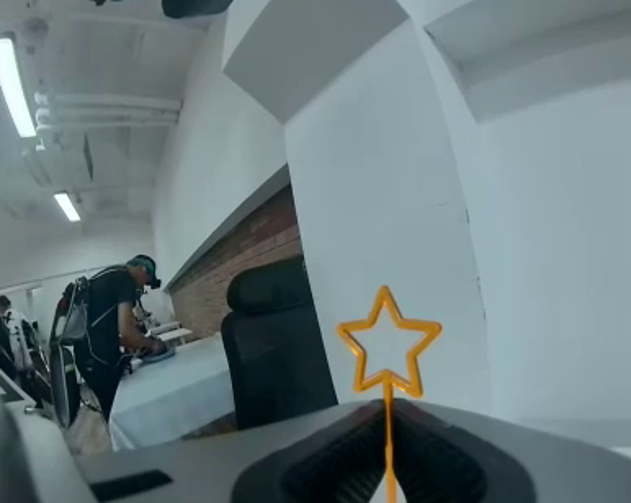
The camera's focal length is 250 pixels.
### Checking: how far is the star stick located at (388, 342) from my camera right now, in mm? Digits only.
416

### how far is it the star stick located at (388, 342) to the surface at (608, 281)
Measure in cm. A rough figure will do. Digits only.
42

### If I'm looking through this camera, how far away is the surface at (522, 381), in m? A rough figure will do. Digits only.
0.34

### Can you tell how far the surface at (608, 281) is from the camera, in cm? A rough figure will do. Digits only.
22

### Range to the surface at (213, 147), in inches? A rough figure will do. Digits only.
50

